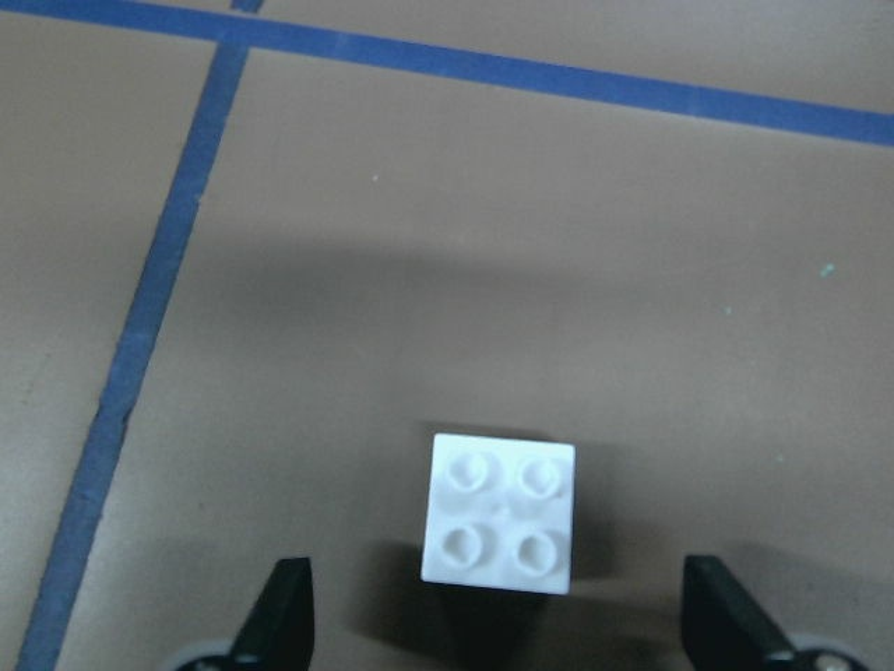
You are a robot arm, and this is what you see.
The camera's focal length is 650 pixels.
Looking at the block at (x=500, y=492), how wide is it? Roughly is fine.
3 centimeters.

